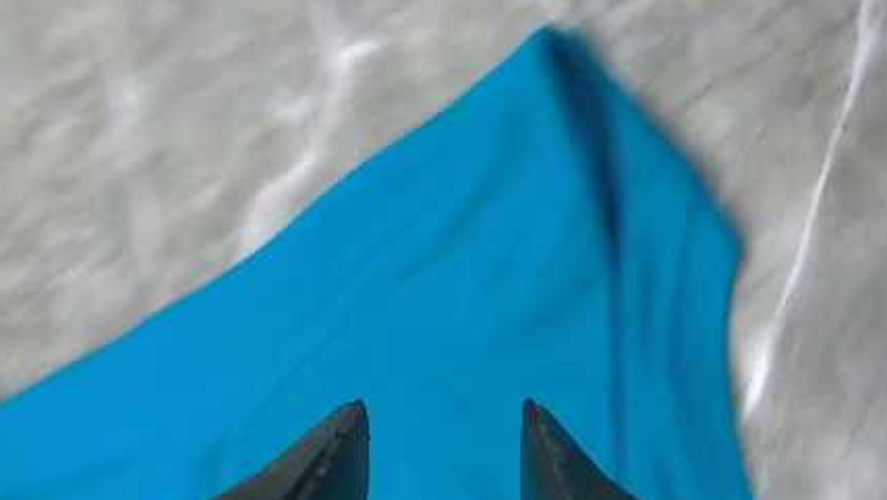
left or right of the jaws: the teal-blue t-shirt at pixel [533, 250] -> right
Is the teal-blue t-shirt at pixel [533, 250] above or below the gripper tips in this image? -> above
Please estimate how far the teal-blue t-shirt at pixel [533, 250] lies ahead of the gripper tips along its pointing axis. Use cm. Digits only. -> 10.4
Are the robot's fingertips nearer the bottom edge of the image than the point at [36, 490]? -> no
